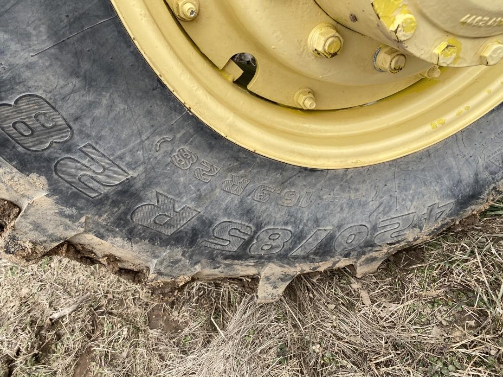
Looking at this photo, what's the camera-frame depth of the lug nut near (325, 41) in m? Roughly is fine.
0.78
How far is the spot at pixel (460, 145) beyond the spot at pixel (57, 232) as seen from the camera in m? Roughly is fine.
0.22
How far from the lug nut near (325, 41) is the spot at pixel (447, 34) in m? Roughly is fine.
0.16
